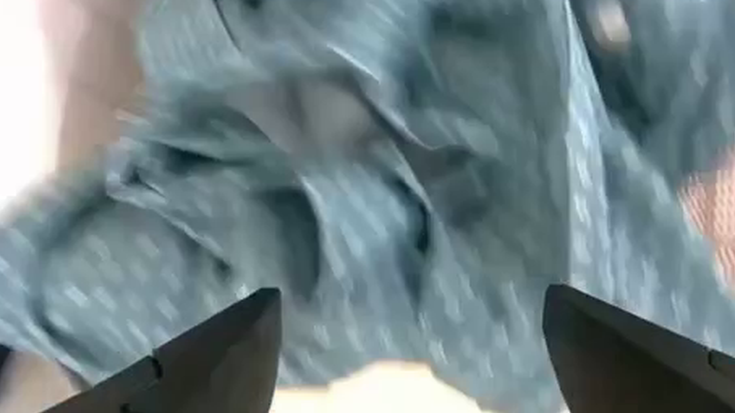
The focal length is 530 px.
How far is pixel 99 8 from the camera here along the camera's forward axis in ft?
0.930

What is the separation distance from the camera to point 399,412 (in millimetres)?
332

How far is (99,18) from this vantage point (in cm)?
28.4

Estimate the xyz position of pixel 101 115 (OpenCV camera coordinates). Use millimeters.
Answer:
(-147, -50, 294)

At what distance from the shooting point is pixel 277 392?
13.52 inches

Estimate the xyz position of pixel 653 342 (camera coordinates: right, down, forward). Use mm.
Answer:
(43, 21, 77)

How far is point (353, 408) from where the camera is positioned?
336mm

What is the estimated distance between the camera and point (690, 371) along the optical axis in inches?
2.69

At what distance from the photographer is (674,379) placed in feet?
0.224

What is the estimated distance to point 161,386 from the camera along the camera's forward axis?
0.064 meters

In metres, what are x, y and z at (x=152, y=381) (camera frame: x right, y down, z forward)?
(-0.027, 0.022, 0.066)

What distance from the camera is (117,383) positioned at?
0.065 metres

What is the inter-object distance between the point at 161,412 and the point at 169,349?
18 millimetres
